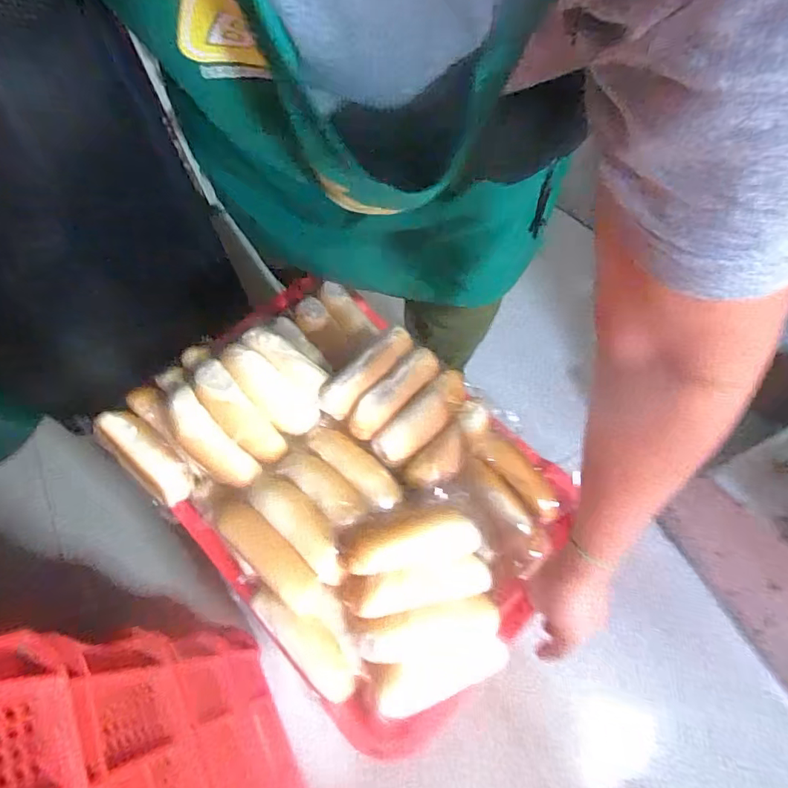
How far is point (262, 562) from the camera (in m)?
0.499
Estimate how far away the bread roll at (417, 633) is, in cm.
48.4
